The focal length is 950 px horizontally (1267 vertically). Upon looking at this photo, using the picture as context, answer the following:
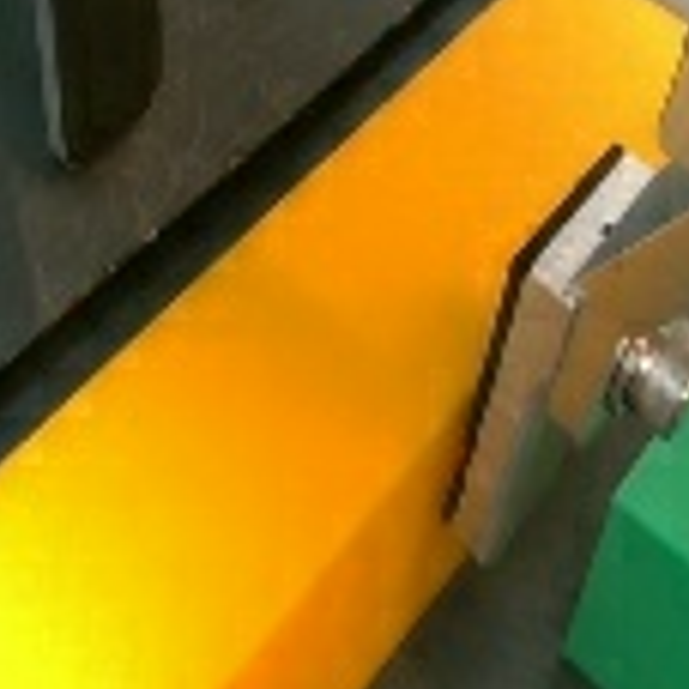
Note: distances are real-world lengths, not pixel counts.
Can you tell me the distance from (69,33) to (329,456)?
0.223 ft

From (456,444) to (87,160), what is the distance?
0.08 meters

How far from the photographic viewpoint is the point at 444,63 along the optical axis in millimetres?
159

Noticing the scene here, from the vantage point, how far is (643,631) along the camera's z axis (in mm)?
129

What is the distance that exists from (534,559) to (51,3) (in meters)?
0.10

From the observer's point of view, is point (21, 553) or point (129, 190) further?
point (129, 190)

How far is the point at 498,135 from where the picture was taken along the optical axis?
14.9 centimetres

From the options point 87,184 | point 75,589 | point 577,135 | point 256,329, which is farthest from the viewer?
point 87,184

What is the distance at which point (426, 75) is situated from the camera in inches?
6.17

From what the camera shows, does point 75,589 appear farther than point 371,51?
No

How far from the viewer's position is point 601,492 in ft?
0.53

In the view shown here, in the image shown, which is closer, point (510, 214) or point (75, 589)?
point (75, 589)

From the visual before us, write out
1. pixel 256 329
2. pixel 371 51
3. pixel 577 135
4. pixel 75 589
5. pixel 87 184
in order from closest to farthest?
pixel 75 589 → pixel 256 329 → pixel 577 135 → pixel 87 184 → pixel 371 51

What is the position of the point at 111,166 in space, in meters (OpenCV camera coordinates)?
(-0.043, -0.025, 0.174)

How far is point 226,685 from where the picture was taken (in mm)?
99

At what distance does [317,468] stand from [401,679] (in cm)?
3.9

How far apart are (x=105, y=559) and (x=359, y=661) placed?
41 millimetres

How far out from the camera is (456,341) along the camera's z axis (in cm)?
12.7

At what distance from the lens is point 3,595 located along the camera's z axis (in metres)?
0.10

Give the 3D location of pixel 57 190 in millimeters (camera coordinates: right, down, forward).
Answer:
(-52, -21, 168)

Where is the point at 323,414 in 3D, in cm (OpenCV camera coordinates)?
(-0.3, 0.7, 11.9)

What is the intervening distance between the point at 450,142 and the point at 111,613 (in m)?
0.08

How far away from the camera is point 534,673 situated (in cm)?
14.2
